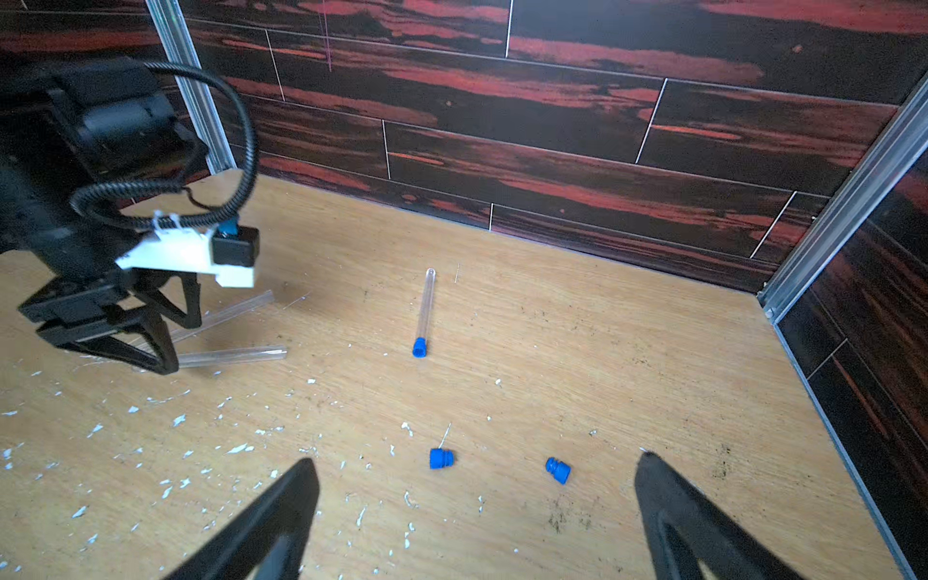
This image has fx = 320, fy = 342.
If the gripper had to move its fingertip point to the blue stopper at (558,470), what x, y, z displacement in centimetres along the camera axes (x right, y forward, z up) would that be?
(8.0, 19.8, -10.3)
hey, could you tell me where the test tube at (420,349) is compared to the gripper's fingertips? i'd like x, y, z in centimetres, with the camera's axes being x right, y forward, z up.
(-5.9, 28.9, -1.7)
